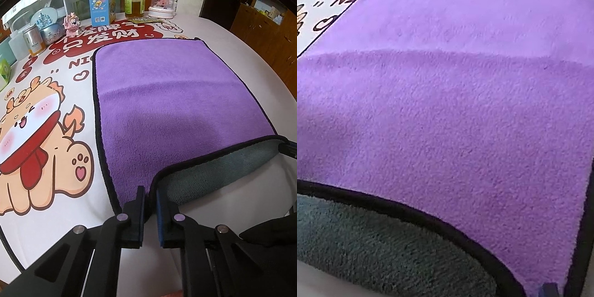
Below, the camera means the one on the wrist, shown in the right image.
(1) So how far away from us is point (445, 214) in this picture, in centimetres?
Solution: It's about 16 centimetres away.
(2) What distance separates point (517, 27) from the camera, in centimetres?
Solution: It's roughly 25 centimetres from the lens.
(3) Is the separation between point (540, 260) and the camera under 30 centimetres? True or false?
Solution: true
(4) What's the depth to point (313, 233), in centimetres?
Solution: The camera is 17 centimetres from point (313, 233).
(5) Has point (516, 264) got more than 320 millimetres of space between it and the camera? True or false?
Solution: false
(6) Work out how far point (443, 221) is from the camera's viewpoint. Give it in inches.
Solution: It's 6 inches away.
